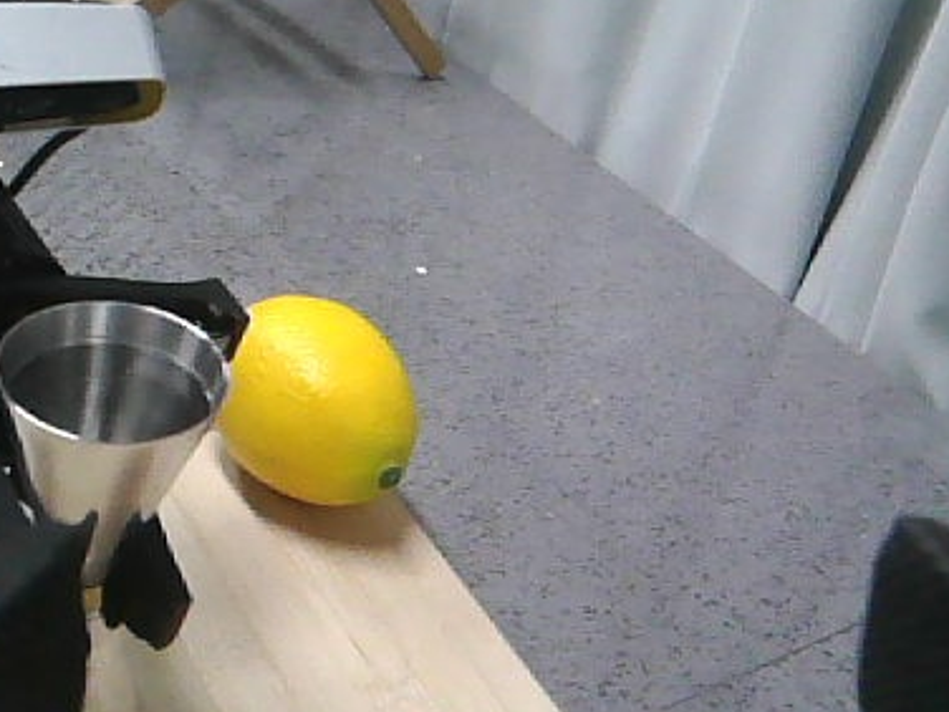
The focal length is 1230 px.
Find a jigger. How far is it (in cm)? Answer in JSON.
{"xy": [112, 385], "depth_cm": 26.8}
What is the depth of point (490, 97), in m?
0.909
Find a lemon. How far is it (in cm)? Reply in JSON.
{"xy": [319, 415], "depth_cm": 40.1}
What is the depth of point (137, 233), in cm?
61.1
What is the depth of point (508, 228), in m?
0.721
